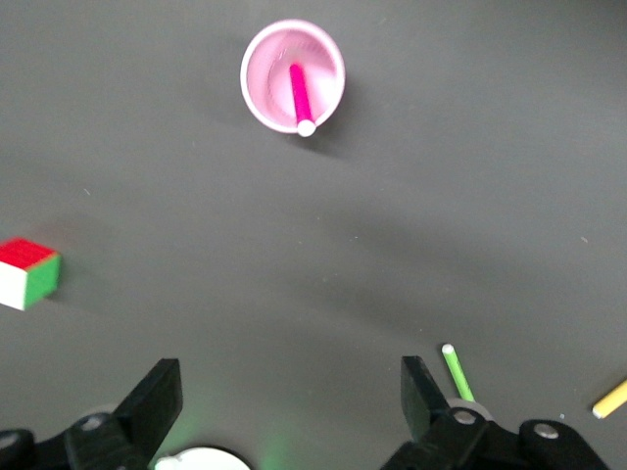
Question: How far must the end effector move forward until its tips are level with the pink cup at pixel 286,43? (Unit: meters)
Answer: It's 0.210 meters.

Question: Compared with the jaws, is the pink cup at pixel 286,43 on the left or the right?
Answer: For the pink cup at pixel 286,43, it's left.

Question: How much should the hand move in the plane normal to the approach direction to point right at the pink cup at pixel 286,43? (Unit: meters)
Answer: It's 0.018 meters left and 0.228 meters up.

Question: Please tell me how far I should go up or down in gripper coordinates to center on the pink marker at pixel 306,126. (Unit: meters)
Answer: Go 0.145 meters up.

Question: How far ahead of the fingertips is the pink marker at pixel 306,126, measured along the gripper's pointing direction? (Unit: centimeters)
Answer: 17.8 centimeters along the approach axis.

